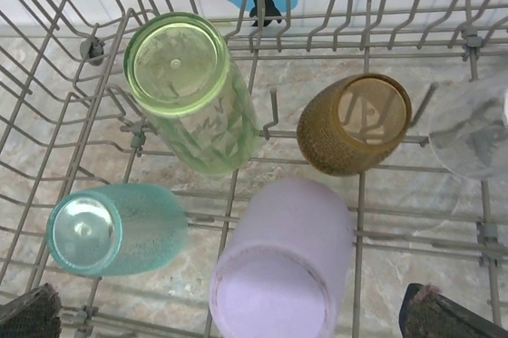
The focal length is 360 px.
Q1. Lateral shift needed to align the end effector with the pale green cup located at <190, 85>? Give it in cm. Answer in a sentence.
A1. It comes to 2.0 cm left.

Q2. Locate the lilac cup with one point.
A2. <281, 271>

Q3. Can you see the amber cup? (yes/no)
A3. Yes

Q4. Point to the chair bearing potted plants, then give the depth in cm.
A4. I can't find the chair bearing potted plants in this picture.

Q5. Where in the image do you see the teal cup, and how far from the camera (in cm)?
A5. <113, 228>, 22.4 cm

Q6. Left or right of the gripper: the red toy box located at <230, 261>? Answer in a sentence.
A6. I don't see the red toy box anywhere in the frame.

